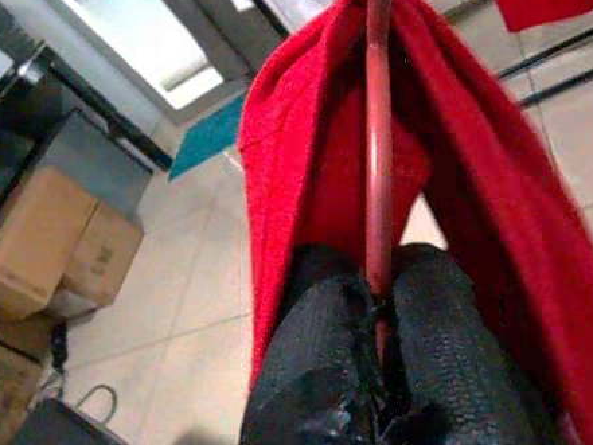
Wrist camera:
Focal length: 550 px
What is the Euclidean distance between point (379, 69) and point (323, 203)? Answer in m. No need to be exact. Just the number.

0.03

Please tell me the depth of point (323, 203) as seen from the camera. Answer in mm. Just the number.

101

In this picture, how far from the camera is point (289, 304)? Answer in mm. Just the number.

84

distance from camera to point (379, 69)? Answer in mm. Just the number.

95

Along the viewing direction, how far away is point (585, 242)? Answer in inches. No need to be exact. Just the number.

4

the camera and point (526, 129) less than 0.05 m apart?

Nope

